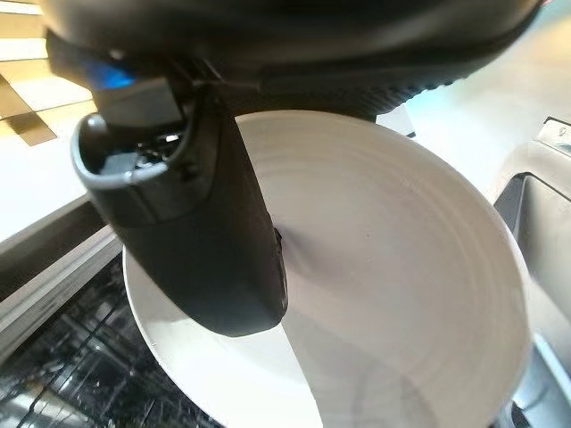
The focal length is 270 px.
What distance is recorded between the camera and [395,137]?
96 millimetres

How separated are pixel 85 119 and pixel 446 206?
4.50 inches

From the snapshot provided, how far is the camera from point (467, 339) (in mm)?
126

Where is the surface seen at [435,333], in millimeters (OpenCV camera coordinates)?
(76, 56, 136)

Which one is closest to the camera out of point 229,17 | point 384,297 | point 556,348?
point 229,17

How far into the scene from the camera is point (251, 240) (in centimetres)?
6.8

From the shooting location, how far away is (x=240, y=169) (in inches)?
2.42

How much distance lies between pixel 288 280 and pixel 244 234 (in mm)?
94

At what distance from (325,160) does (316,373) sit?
0.13m

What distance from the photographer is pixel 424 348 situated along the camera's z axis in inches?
5.53

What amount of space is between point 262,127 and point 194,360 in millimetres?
152

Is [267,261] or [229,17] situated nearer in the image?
[229,17]

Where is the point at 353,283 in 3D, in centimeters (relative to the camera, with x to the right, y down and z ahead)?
(3.7, 3.3, 14.5)

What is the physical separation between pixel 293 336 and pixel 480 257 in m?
0.11

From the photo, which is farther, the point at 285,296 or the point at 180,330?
the point at 180,330

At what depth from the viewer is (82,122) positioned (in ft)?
0.17

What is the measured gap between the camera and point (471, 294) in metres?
0.12

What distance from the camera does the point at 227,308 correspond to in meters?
0.08

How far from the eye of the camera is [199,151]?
1.96 inches

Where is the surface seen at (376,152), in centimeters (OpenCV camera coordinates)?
(3.5, -2.7, 10.3)

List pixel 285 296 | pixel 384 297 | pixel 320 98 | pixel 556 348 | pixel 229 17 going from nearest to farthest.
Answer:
pixel 229 17 < pixel 320 98 < pixel 285 296 < pixel 384 297 < pixel 556 348

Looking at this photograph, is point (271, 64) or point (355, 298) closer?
point (271, 64)

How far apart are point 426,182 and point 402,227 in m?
0.03
